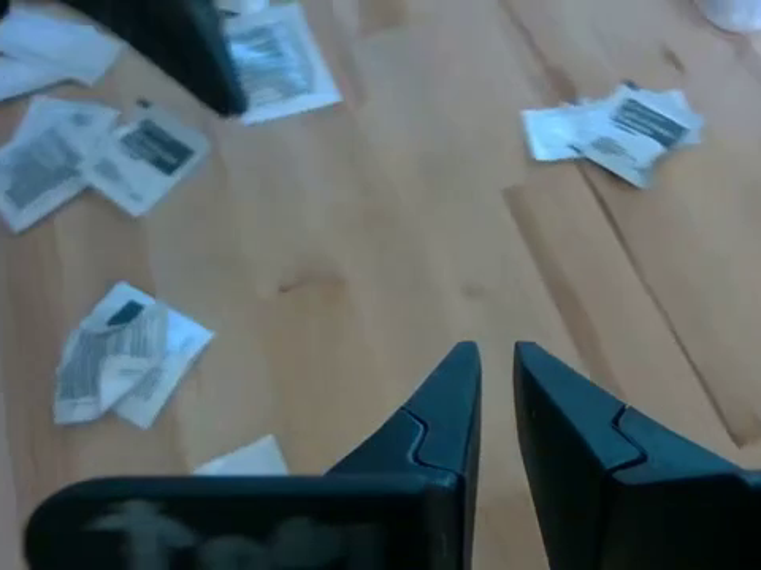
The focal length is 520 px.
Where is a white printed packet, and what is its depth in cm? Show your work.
Location: (145, 159)
Endpoints: (106, 196), (179, 123)
Apparent size = sqrt((179 - 106)^2 + (196 - 123)^2) = 103 px
True size: about 5.5 cm
Depth = focal length * true size / apparent size = 520 * 5.5 / 103 = 27.8 cm
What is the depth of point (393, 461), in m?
0.060
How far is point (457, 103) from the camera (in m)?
0.288
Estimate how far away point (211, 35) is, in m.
0.197
